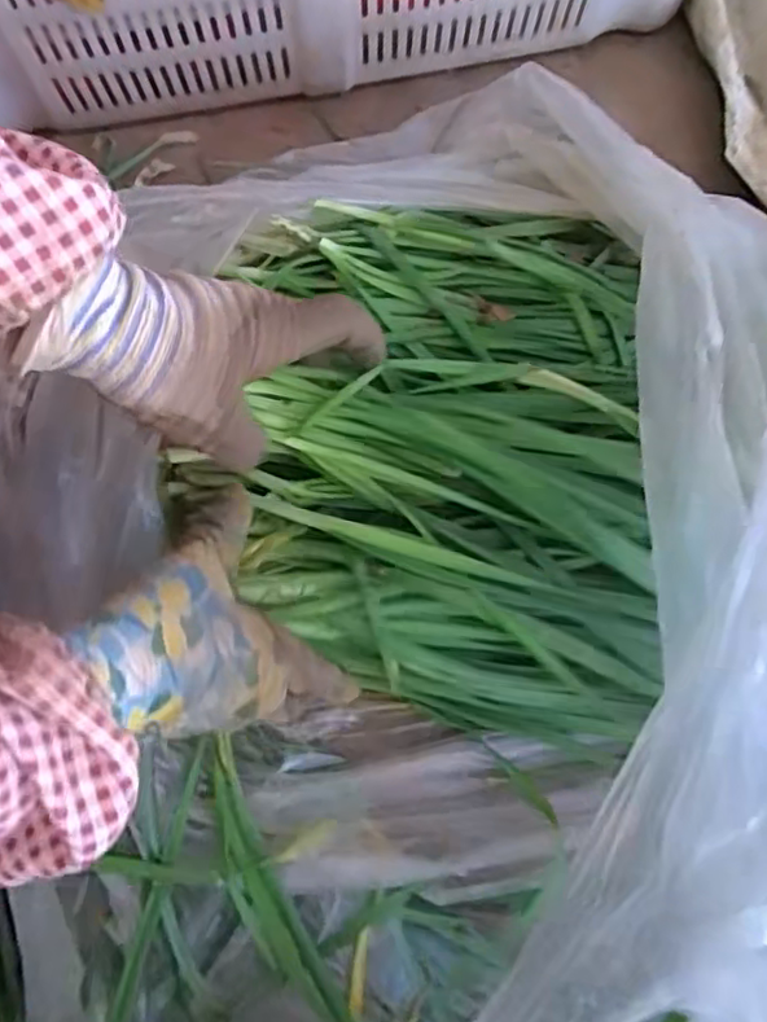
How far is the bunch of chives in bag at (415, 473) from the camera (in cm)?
42.4
